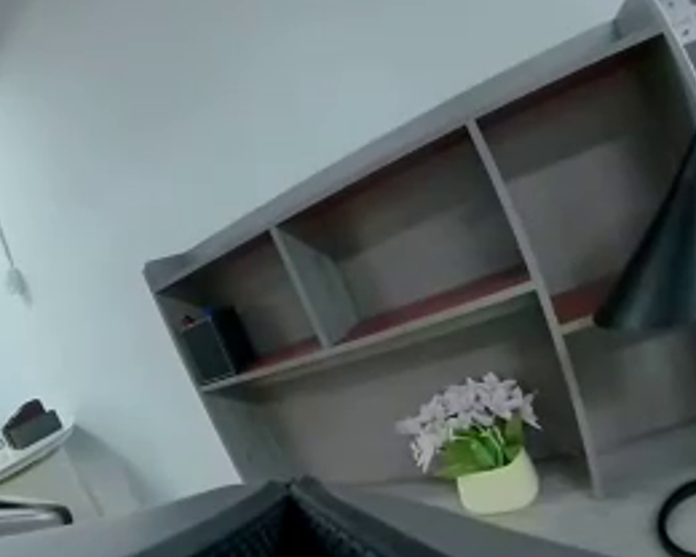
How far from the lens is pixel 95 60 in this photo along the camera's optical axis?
2.920 feet

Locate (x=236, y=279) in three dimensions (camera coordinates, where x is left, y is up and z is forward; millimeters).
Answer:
(224, -2, 796)

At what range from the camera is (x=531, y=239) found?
1.941 feet

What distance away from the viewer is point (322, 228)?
27.95 inches

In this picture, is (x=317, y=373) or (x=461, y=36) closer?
(x=461, y=36)

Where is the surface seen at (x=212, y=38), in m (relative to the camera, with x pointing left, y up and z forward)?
(0.269, 0.499, 0.736)

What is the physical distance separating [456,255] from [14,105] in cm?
153.7

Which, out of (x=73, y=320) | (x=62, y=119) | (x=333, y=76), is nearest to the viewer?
(x=333, y=76)

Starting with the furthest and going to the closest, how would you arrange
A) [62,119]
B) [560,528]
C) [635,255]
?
[62,119] > [560,528] > [635,255]

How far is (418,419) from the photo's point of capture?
2.139 feet

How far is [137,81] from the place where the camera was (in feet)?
2.757

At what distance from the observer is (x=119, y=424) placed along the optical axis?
1198 mm

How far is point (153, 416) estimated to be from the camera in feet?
3.595

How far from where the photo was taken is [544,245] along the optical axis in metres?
0.587

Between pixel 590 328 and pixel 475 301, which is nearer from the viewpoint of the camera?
pixel 475 301

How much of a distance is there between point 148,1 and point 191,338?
0.798m

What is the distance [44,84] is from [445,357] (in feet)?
4.561

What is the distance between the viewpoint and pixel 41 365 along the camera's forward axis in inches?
53.40

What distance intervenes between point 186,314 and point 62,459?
0.818m

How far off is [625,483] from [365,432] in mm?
462

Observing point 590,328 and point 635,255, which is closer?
point 635,255

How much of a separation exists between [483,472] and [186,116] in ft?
2.915

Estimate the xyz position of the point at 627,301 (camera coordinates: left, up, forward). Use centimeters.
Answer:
(-26.2, -2.0, 34.5)
